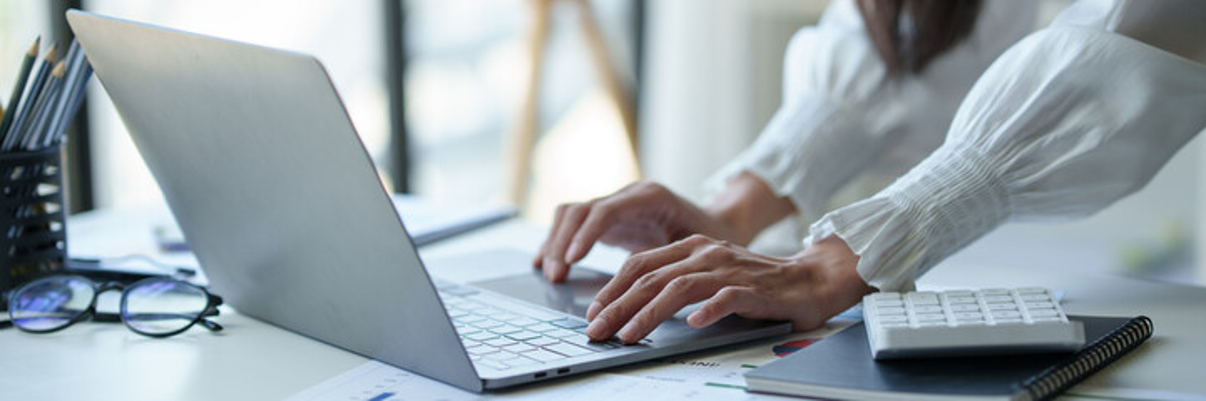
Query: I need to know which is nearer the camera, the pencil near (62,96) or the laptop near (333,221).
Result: The laptop.
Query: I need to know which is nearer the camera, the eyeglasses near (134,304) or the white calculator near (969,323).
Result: The white calculator.
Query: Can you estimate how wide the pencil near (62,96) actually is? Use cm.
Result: 0.8 centimeters.
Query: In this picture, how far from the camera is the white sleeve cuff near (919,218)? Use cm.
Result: 104.1 centimeters.
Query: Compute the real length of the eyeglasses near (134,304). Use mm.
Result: 130 millimeters.
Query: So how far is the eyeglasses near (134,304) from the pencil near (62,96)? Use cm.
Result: 15.2 centimeters.
